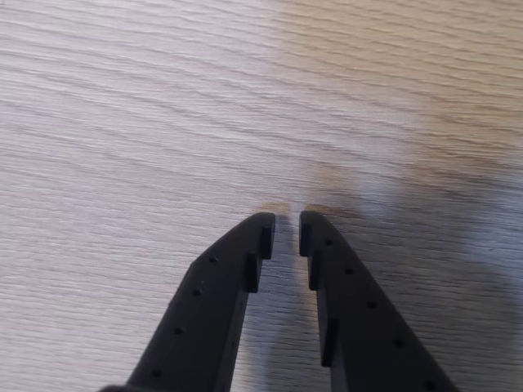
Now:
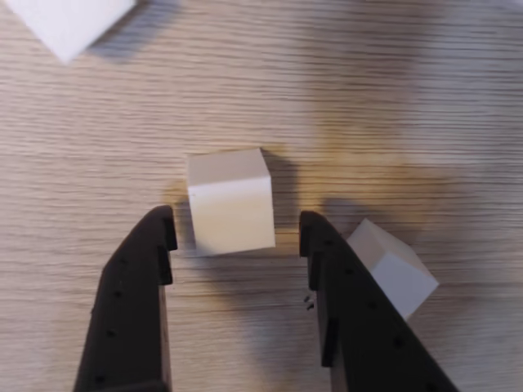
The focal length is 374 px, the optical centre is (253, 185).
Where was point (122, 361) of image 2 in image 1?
on the gripper
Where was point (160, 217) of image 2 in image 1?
on the gripper
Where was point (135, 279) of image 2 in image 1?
on the gripper
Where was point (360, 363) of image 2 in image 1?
on the gripper
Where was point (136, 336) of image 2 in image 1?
on the gripper
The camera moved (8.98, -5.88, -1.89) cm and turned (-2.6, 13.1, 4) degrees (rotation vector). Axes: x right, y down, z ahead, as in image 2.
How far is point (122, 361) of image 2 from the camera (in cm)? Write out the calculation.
Match in image 1: it moves with the camera, so can't triangulate
Depth by eye ≈ 6.5 cm
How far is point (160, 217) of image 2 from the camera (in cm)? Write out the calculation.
Match in image 1: it moves with the camera, so can't triangulate
Depth by eye ≈ 11.7 cm
